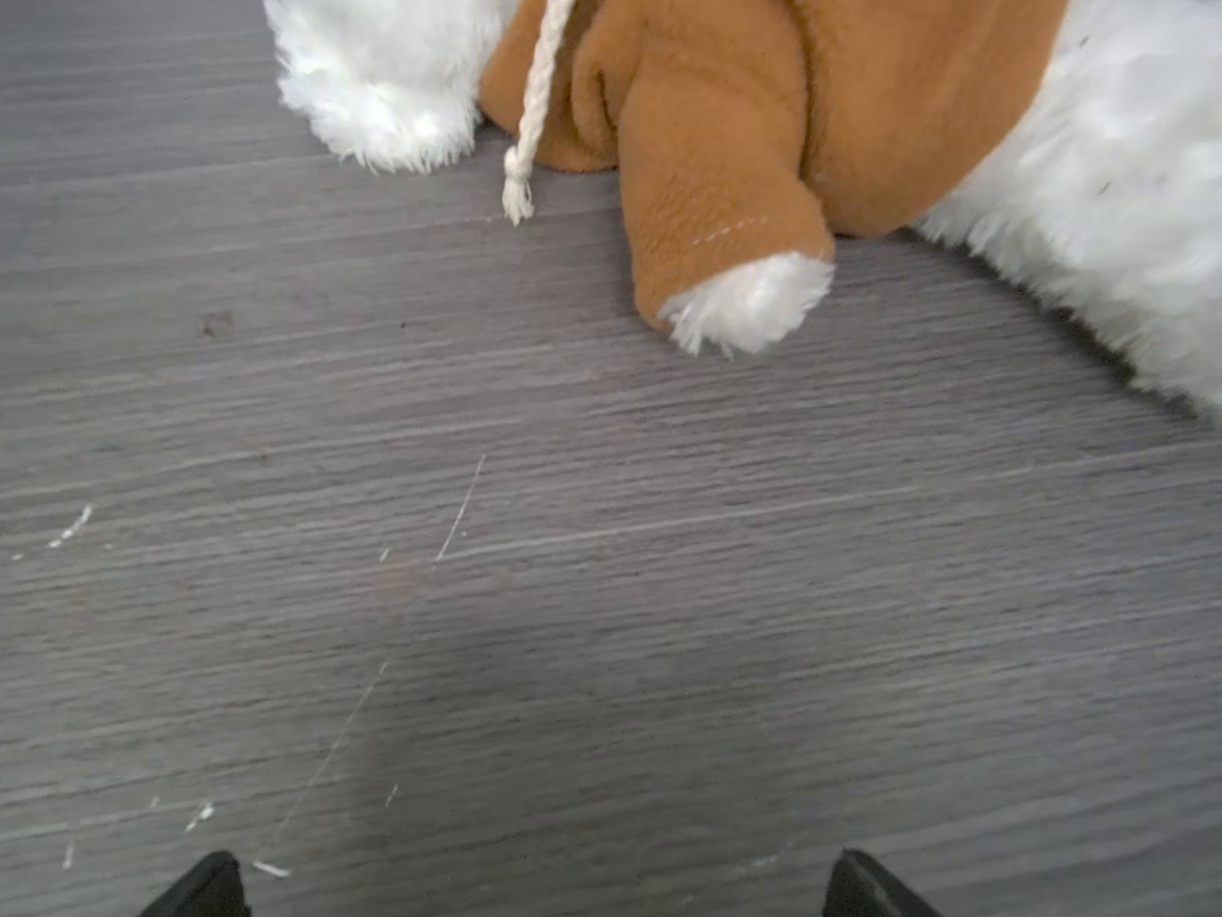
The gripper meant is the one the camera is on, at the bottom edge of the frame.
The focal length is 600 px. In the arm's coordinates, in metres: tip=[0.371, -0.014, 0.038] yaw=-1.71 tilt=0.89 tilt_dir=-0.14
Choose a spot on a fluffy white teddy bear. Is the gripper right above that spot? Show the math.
Fluffy white teddy bear: pixel (1208, 227)
Spot straight below the gripper: (549, 869)
Gap right in the image ≈ 0.137 m
Gap up in the image ≈ 0.115 m
Image right, in the arm's axes = (cos(yaw), sin(yaw)) = (cos(-1.71), sin(-1.71)) = (-0.139, -0.990)
Image up, in the arm's axes = (-sin(yaw), cos(yaw)) = (0.990, -0.139)
Move = gap right * image right + gap up * image up = 0.137 * (-0.139, -0.990) + 0.115 * (0.990, -0.139) = (0.095, -0.152) m
Goal = tip + move = (0.371, -0.014) + (0.095, -0.152) = (0.466, -0.166) m
Distance to move = sqrt(0.095^2 + (-0.152)^2) = 0.179 m
Lined up (within 0.02 m)? 0.179 >= 0.02, so no
